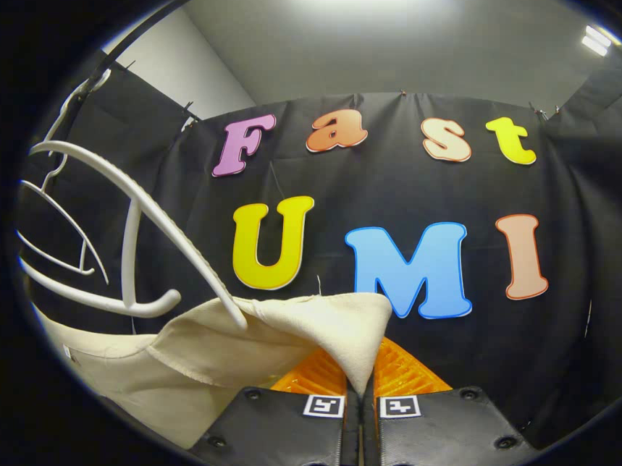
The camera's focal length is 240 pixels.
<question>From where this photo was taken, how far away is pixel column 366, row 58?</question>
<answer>around 147 centimeters</answer>
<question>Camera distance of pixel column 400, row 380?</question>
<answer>around 8 centimeters</answer>
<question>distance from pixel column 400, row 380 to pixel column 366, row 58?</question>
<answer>around 234 centimeters</answer>
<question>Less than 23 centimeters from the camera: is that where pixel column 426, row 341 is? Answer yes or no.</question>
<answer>no</answer>
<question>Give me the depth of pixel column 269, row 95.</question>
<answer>around 216 centimeters</answer>
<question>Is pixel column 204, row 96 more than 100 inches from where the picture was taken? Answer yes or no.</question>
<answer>no</answer>
